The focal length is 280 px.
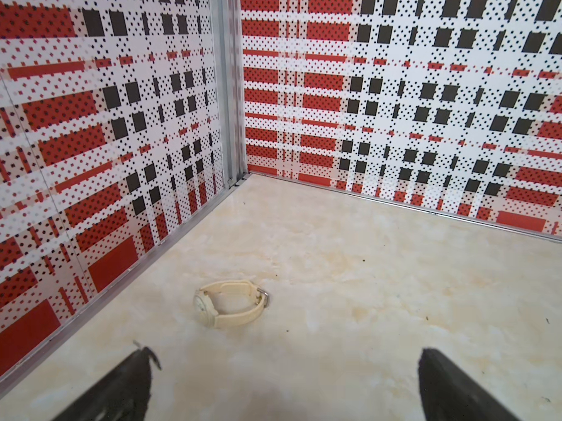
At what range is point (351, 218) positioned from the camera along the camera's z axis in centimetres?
43.8

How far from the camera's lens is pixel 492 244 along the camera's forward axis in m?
0.396

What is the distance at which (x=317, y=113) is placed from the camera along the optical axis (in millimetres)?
504

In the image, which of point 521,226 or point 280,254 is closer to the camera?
point 280,254

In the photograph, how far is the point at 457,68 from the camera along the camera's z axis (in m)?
0.401

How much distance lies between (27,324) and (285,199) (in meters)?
0.351

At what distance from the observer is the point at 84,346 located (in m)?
0.259

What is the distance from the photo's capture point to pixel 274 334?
0.273 metres

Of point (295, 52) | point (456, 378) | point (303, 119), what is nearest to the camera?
point (456, 378)

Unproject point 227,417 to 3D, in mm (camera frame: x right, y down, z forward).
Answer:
(-40, 147, 215)

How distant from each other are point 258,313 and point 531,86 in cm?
46.3

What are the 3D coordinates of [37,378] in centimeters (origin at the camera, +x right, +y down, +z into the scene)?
(-20.1, 12.9, 23.6)

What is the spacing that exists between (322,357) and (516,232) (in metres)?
0.406

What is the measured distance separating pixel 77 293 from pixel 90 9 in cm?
29.1

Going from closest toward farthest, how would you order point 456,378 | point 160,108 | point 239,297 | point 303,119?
point 456,378
point 239,297
point 160,108
point 303,119

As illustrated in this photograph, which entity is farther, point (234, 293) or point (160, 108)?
point (160, 108)

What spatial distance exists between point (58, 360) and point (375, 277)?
0.324m

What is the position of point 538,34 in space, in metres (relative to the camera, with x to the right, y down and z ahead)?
(0.332, -0.213, 0.353)

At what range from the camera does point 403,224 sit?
42.8cm

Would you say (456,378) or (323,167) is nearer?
(456,378)

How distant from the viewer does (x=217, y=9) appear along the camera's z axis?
0.442 metres

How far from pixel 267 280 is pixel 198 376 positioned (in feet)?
0.384

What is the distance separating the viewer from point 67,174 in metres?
0.299
